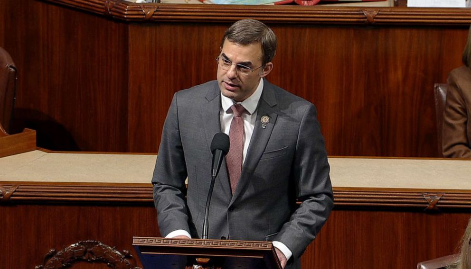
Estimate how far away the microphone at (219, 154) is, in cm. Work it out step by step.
Opposite edges: (216, 133), (216, 176)
True size across the view: about 14.0 cm
Apparent size = 176 - 133 = 43 px
Focal length: about 5070 px
Depth = focal length * true size / apparent size = 5070 * 14.0 / 43 = 1650.7 cm
